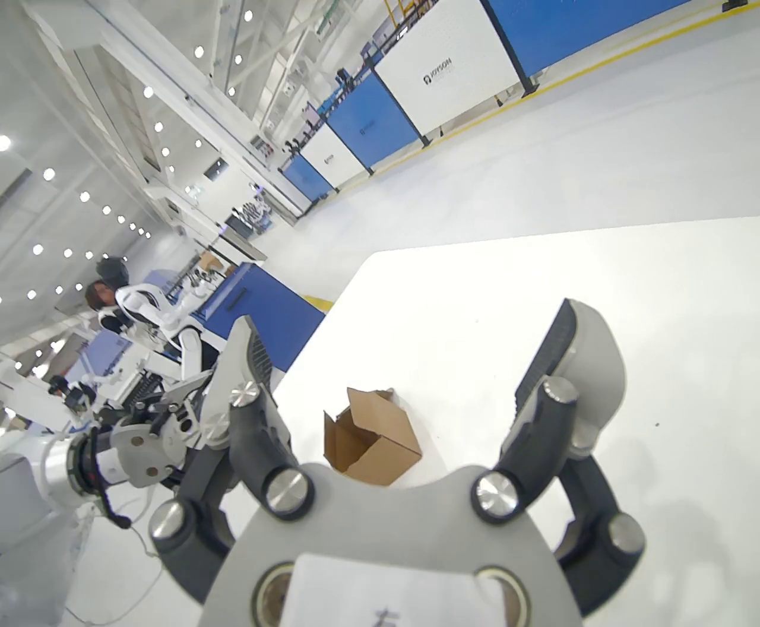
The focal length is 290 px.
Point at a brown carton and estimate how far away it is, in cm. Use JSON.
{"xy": [381, 447], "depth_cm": 35.0}
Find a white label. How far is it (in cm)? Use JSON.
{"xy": [331, 591], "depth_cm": 4.3}
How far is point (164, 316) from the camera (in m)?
2.039
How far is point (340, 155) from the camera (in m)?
4.625
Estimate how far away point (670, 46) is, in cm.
163.2
